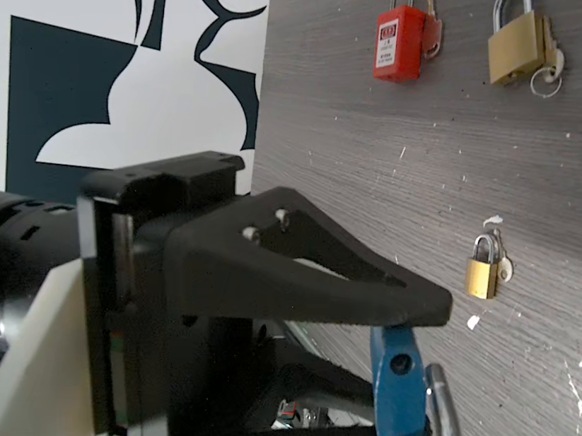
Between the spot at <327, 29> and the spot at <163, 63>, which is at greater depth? The spot at <163, 63>
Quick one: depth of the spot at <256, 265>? Roughly 13.6 centimeters
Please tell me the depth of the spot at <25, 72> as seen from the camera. Roughly 71.0 centimeters
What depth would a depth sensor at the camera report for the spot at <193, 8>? Roughly 74.7 centimeters
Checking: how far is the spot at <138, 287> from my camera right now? Roughly 14.5 centimeters
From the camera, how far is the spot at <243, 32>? Roughly 77.2 centimeters
